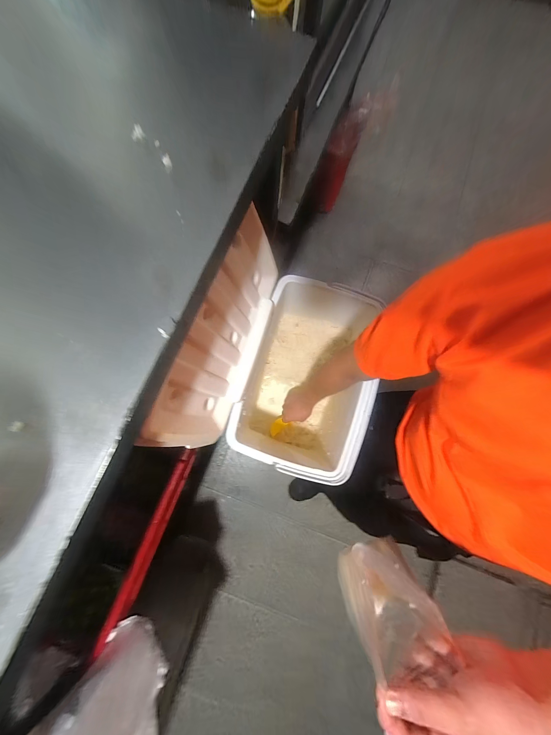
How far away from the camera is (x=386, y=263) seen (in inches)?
70.95

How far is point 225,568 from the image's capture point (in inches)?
49.89

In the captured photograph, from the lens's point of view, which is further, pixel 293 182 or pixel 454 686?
pixel 293 182

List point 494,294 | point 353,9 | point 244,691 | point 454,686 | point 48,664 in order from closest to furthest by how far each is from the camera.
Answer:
point 494,294, point 454,686, point 48,664, point 353,9, point 244,691

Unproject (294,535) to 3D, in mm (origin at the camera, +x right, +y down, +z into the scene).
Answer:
(104, 920, 1328)

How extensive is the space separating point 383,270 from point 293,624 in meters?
2.23

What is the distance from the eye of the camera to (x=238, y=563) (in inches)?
50.54

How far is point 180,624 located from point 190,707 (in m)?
0.41

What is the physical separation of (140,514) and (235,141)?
3.011ft

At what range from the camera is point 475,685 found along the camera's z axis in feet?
0.69

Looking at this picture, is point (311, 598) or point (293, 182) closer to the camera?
point (293, 182)

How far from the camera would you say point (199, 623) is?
3.980 feet

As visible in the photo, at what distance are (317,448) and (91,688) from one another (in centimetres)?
68.3

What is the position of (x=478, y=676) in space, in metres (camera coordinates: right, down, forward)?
(0.181, 0.275, 0.216)

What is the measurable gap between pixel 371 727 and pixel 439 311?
6.931 ft

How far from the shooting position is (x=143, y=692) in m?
0.49

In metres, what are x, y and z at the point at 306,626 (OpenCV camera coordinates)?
(0.163, 1.368, 1.279)

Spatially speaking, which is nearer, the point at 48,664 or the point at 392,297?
the point at 48,664

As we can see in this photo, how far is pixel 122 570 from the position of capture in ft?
1.91

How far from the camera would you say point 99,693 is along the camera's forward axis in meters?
0.44

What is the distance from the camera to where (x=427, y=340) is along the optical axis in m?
0.26

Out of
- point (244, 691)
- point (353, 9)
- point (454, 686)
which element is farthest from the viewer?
point (244, 691)

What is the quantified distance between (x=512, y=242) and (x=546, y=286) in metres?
0.04
